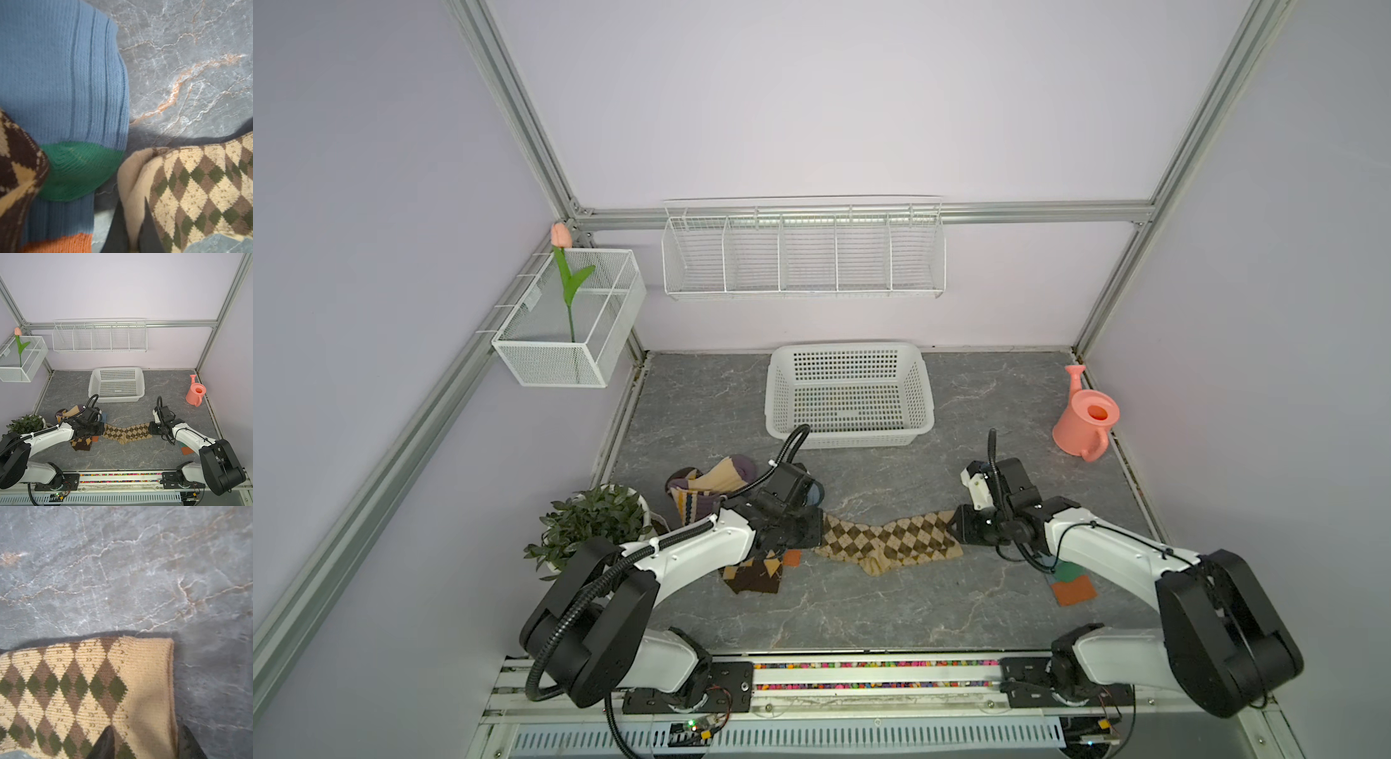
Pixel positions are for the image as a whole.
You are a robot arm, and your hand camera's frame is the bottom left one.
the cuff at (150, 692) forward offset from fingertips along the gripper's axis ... 1.7 centimeters.
